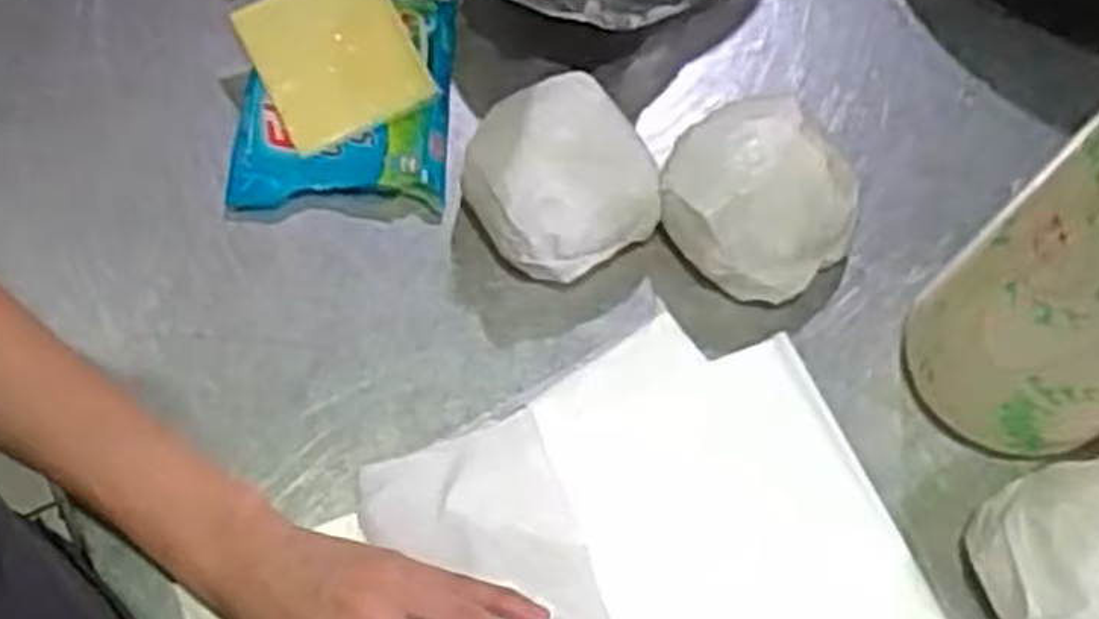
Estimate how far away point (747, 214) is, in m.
0.494
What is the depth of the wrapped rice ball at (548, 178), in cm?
53.3
